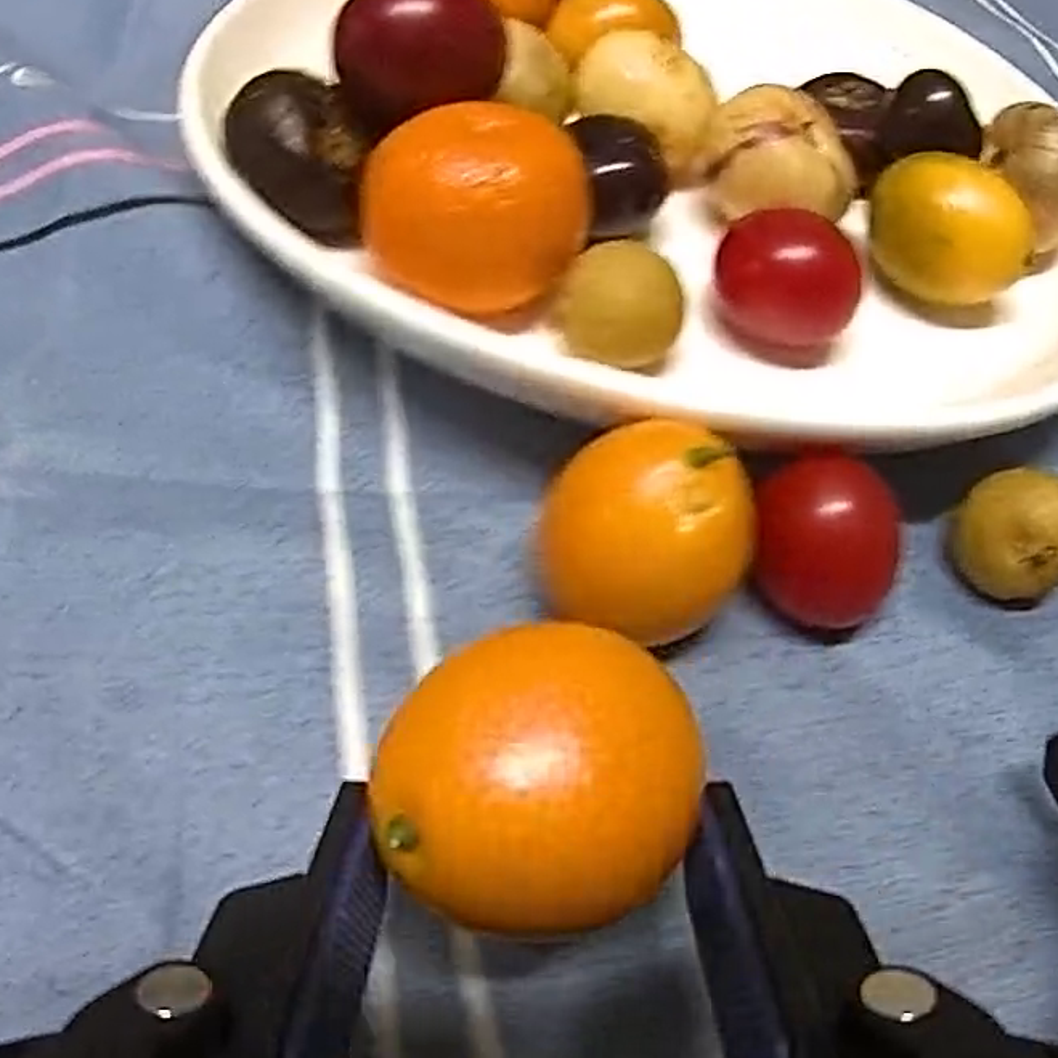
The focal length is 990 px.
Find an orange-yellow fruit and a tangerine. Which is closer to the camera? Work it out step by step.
Orange-yellow fruit: at (652, 511), depth ≈ 14.6 cm
Tangerine: at (535, 779), depth ≈ 10.0 cm
Comparison: 10.0 < 14.6
Closer: tangerine
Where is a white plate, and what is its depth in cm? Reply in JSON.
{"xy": [901, 379], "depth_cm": 21.0}
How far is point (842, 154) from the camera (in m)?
0.219
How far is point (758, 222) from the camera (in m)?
0.194
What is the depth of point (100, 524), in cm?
17.0
